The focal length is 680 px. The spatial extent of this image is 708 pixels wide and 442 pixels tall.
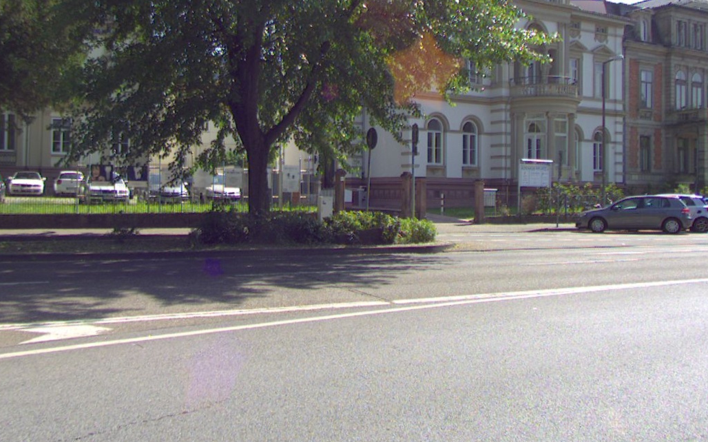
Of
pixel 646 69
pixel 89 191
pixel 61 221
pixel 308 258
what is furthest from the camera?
pixel 646 69

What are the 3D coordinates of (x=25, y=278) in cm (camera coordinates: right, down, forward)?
(-507, 87, 1009)

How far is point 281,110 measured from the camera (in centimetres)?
2016

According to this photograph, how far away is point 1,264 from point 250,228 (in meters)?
6.13

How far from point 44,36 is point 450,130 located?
22.4 meters

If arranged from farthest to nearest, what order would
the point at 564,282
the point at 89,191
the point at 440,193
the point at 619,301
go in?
1. the point at 440,193
2. the point at 89,191
3. the point at 564,282
4. the point at 619,301

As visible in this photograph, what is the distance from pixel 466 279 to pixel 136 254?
6.67 meters

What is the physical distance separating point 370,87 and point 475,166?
67.6 ft

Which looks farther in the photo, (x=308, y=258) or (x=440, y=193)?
(x=440, y=193)

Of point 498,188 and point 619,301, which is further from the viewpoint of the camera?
point 498,188

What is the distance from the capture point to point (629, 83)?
45660 mm

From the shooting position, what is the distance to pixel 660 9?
48.0 m

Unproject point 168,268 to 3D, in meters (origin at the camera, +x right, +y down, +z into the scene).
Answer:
(-3.28, 0.82, 11.84)

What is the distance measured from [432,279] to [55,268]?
6.43m

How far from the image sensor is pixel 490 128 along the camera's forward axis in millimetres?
39226

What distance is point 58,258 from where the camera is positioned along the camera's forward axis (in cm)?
1292

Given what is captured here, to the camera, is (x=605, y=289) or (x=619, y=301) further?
(x=605, y=289)

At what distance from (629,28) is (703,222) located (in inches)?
815

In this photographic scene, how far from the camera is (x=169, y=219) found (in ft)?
75.7

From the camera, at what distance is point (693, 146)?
160ft

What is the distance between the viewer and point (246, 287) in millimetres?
9658

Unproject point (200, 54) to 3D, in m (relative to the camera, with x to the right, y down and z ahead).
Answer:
(-3.95, -4.11, 17.01)

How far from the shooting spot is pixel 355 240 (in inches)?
666
